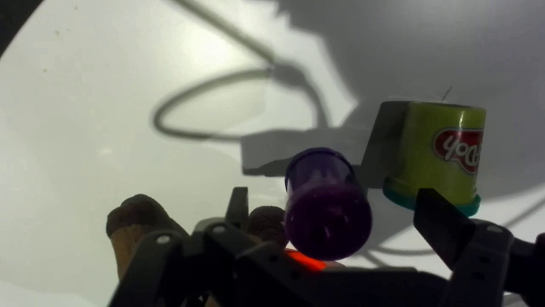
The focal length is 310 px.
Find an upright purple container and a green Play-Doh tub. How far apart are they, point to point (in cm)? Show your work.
Upright purple container: pixel (328, 226), depth ≈ 16.4 cm
Green Play-Doh tub: pixel (440, 149), depth ≈ 16.2 cm
Difference in the image plane ≈ 7.1 cm
Depth difference = 16.4 − 16.2 = 0.2 cm
Distance = √(difference in the image plane² + depth difference²) = √(7.1² + 0.2²) = 7.1 cm
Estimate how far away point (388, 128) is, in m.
0.201
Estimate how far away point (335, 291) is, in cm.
7.7
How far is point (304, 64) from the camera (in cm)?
18.7
